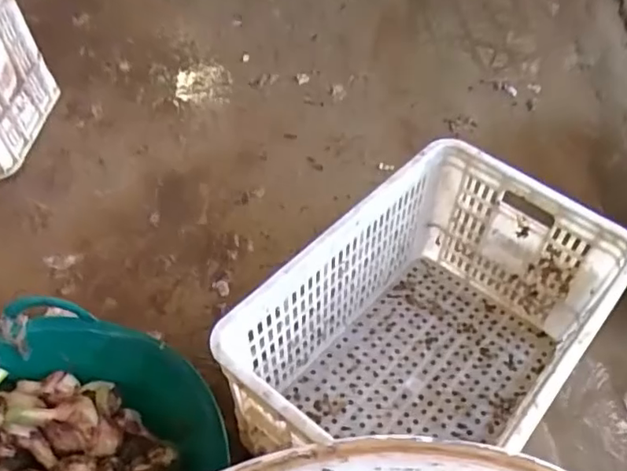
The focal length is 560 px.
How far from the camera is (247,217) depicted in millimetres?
1247

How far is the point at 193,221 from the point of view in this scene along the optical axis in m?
1.276

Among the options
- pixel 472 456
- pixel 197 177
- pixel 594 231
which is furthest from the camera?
pixel 197 177

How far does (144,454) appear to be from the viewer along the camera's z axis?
2.666 feet

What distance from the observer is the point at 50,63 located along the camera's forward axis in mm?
1652

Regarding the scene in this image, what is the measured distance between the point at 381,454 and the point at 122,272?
844 mm

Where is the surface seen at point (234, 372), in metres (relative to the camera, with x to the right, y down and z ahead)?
(-0.089, 0.158, 0.641)

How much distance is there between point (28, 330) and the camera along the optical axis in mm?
861

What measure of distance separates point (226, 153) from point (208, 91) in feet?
1.126

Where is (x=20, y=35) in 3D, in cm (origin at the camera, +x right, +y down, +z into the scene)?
(-70.4, -47.7, 146.1)

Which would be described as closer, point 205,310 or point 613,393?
point 613,393

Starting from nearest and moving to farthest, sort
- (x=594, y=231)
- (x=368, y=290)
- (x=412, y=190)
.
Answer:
(x=594, y=231)
(x=412, y=190)
(x=368, y=290)

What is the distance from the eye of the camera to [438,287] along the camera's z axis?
3.553 ft

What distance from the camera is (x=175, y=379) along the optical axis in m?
0.795

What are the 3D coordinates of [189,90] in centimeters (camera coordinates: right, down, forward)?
(-34.0, -40.2, 163.8)

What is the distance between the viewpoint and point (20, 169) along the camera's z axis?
1.384 m

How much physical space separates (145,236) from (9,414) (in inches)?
19.35

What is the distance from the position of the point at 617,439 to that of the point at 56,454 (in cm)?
86.5

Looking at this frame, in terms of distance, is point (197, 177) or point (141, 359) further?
point (197, 177)

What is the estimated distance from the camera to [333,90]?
1552 millimetres

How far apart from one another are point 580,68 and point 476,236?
36.21 inches

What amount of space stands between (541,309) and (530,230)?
0.178 meters

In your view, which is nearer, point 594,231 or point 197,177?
point 594,231
